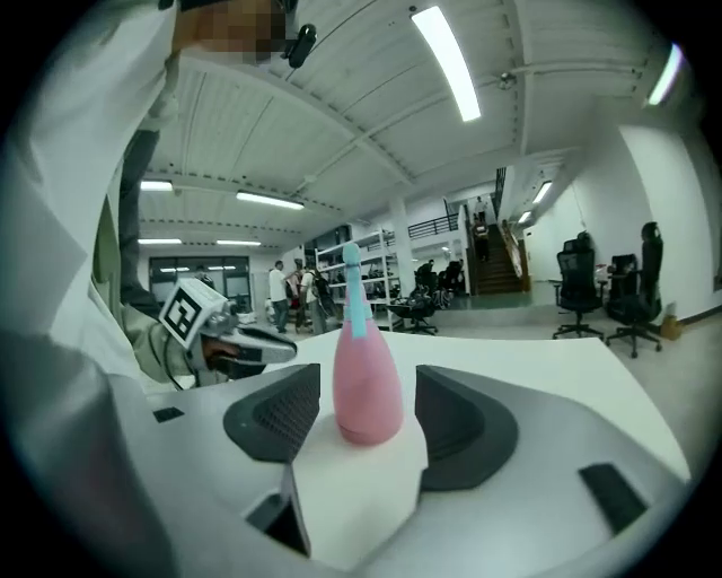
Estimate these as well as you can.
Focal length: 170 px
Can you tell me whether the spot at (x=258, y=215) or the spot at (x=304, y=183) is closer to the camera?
spot at (x=304, y=183)
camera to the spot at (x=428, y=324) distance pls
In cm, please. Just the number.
266
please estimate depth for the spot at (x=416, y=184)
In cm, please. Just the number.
277
